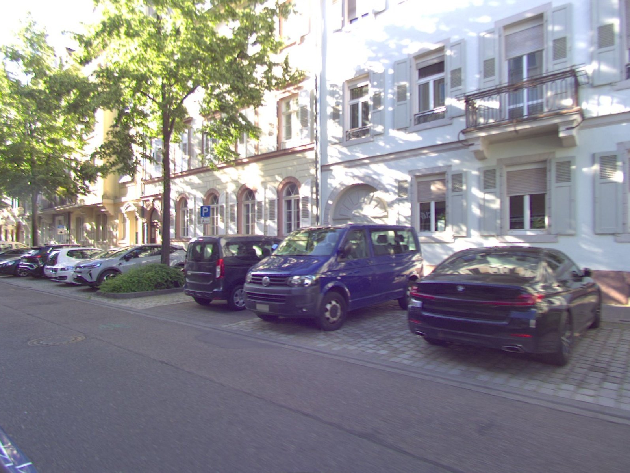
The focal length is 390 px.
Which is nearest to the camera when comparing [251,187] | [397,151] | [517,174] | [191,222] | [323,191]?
[517,174]

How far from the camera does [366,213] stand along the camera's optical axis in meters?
14.0

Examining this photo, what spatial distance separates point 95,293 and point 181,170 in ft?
33.9

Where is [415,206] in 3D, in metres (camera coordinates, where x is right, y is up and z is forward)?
(3.20, 0.92, 12.63)

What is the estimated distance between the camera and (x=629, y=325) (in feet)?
23.9

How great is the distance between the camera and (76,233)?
31.0m

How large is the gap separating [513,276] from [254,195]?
557 inches

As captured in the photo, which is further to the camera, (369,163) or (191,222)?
(191,222)

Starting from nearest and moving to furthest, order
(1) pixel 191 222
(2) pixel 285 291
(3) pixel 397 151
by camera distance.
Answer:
1. (2) pixel 285 291
2. (3) pixel 397 151
3. (1) pixel 191 222

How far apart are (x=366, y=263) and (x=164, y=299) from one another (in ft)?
22.5

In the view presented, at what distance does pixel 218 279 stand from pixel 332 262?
10.7ft

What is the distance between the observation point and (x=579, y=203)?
987cm

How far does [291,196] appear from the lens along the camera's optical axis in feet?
53.1

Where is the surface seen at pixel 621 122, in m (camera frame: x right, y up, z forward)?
(7.17, 2.59, 9.40)

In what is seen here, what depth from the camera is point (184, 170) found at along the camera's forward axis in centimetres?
2104

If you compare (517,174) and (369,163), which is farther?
(369,163)

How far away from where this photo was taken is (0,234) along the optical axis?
46619 millimetres

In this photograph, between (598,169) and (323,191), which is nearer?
(598,169)

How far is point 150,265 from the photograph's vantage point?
1425 centimetres

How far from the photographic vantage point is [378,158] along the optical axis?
43.9 ft

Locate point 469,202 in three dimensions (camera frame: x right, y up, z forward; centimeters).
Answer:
(447, 98, 1154)

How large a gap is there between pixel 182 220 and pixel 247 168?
624cm

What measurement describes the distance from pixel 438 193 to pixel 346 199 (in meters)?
3.50
